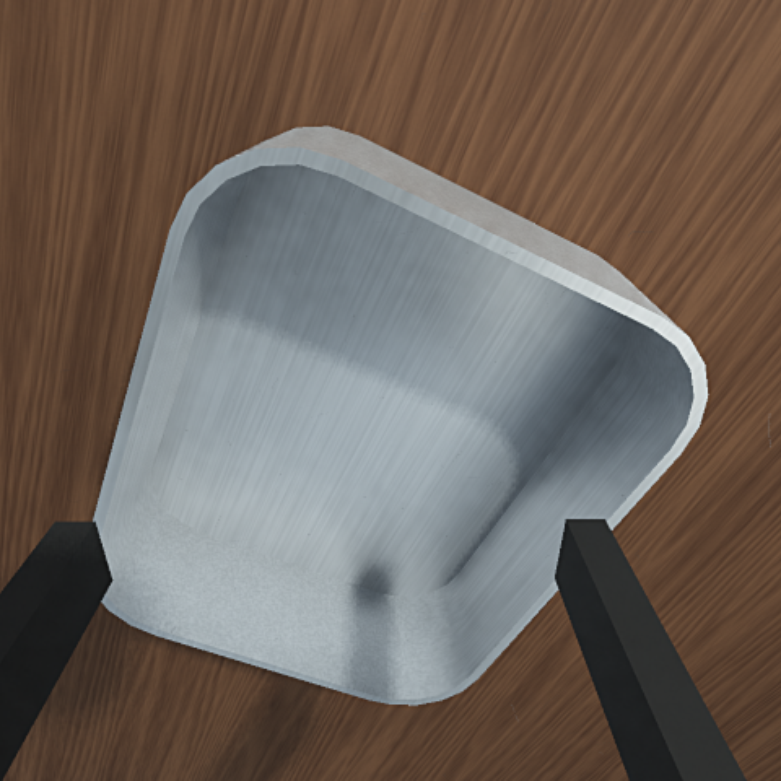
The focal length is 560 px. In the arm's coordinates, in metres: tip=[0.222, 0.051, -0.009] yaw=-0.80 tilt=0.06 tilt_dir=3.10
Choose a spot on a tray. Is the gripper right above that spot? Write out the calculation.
Tray: at (375, 420)
Where the gripper would land: (356, 394)
Gap right in the picture ≈ 0.006 m
Gap up in the picture ≈ -0.009 m
Picture right, in the arm's axes = (cos(yaw), sin(yaw)) = (cos(-0.80), sin(-0.80)) = (0.697, -0.717)
Picture up, in the arm's axes = (-sin(yaw), cos(yaw)) = (0.717, 0.697)
Move = gap right × picture right + gap up × picture up = 0.006 × (0.697, -0.717) + (-0.009) × (0.717, 0.697) = (-0.002, -0.011) m
Target = tip + move = (0.222, 0.051) + (-0.002, -0.011) = (0.220, 0.040) m
Distance to move = √((-0.002)² + (-0.011)²) = 0.011 m
Lined up (within 0.02 m)? 0.011 < 0.02, so yes
